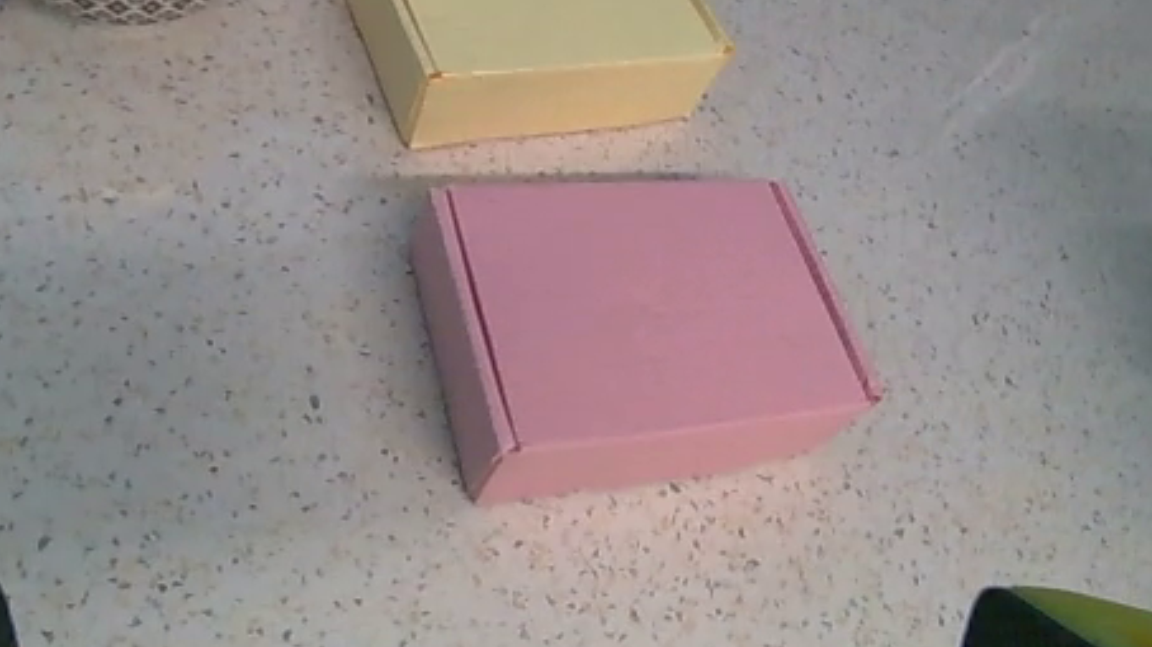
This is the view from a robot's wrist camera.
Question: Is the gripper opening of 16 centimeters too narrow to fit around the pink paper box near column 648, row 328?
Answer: nope

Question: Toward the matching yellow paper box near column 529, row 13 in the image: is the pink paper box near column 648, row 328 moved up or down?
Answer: up

